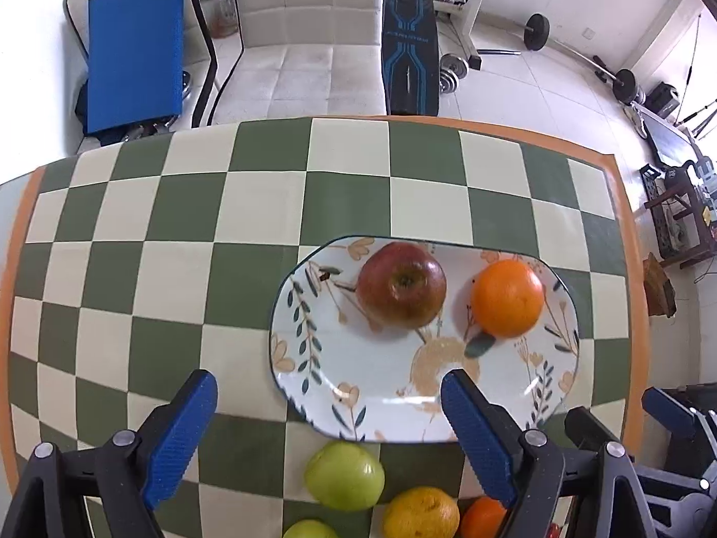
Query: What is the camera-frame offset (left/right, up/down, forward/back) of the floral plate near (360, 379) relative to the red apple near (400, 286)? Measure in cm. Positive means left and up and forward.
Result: (+2.1, -7.4, +4.2)
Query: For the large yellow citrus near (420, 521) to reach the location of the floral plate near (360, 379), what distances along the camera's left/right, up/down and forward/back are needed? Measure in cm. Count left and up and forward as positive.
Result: (+4.2, +9.7, +6.6)
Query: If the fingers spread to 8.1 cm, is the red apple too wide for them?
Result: No
